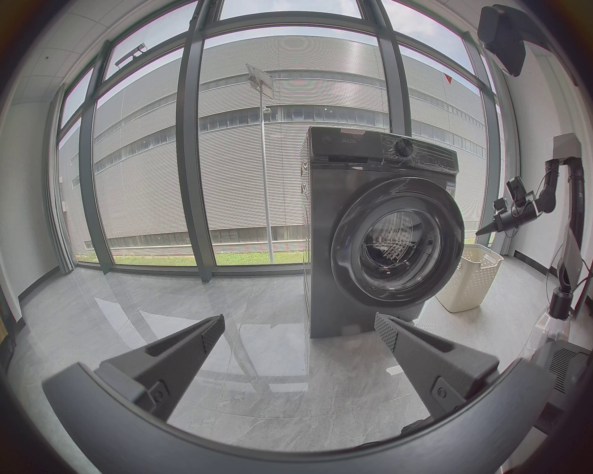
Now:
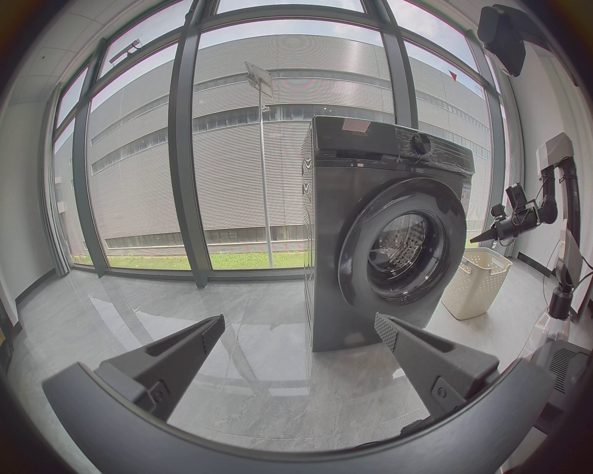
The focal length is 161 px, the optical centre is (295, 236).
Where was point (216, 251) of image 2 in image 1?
[217, 251]
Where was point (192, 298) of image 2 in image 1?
[197, 292]
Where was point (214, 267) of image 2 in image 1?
[218, 263]
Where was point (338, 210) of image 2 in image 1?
[332, 207]
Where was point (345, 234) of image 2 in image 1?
[338, 228]
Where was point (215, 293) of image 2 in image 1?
[219, 286]
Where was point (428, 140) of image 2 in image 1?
[411, 144]
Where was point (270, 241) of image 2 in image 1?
[271, 241]
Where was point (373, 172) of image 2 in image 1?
[362, 174]
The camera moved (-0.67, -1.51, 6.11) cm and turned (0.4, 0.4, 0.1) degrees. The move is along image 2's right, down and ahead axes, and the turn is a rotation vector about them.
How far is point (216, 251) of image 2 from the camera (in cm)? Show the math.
Same point in image 1: (217, 251)
Lens distortion: small
With the camera's turn undone = (217, 251) rotated by (-0.4, -0.4, -0.1) degrees = (216, 252)
Shift in y = 252 - 251 = 1 px, too small to triangulate
Depth by eye ≈ 114.3 cm
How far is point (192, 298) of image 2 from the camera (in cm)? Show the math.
Same point in image 1: (197, 292)
Lens distortion: too large to triangulate
Depth by eye ≈ 93.7 cm
